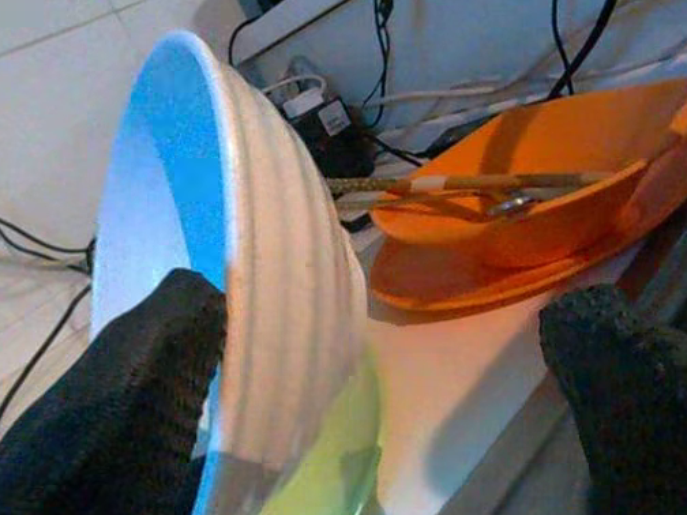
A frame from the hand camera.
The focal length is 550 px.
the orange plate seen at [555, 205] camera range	25cm
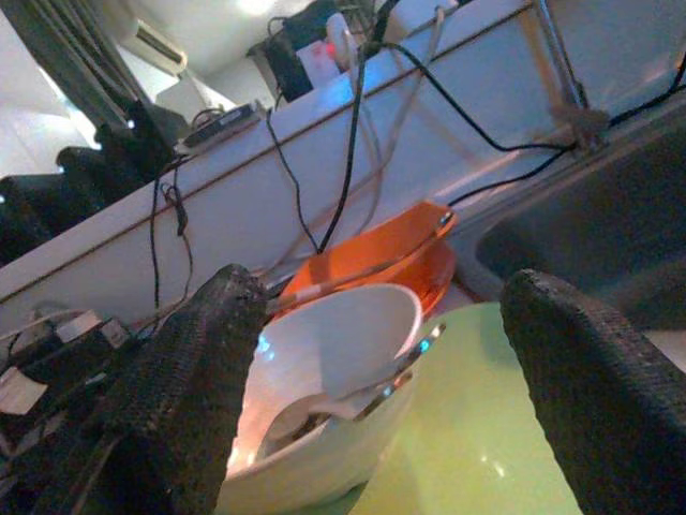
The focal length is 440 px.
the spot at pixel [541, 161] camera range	58cm
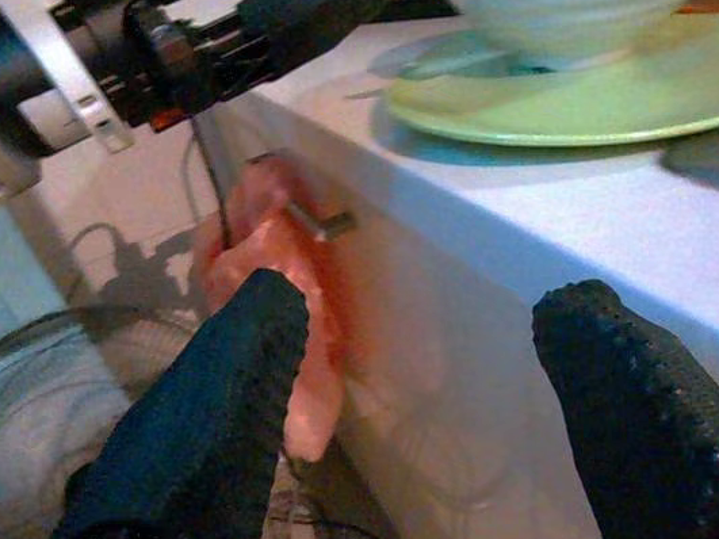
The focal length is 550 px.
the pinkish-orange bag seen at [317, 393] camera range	50cm
